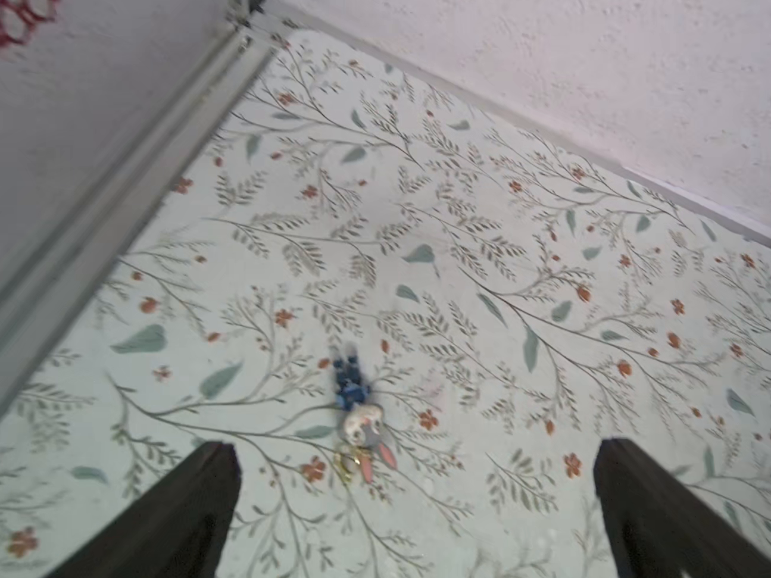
Along the gripper's pointing direction, would the rabbit keychain lie beyond a 30cm advance? Answer yes or no.
=> no
Tell me which way, left or right, the TCP should go for the rabbit keychain. Tell me briefly.
=> It's left for the rabbit keychain.
